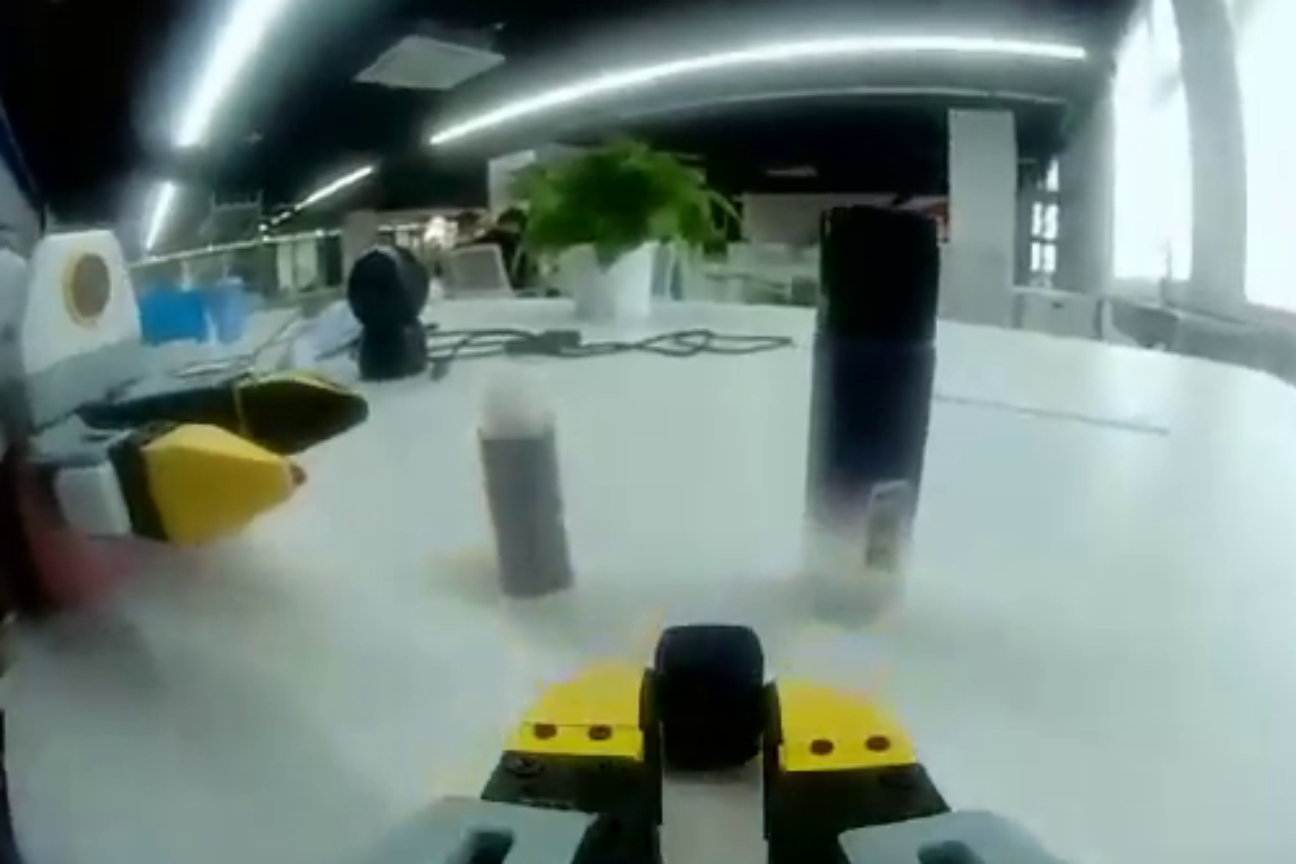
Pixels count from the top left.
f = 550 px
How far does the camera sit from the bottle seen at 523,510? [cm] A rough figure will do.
It's 17 centimetres away.
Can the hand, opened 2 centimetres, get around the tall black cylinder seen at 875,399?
No.
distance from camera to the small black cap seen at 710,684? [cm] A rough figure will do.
It's roughly 10 centimetres from the lens.
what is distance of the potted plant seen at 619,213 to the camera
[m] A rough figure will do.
Estimated at 0.77 metres.
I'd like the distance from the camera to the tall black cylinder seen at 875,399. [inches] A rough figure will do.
I'd say 6 inches.
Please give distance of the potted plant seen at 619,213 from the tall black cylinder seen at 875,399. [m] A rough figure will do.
Somewhere around 0.72 metres.
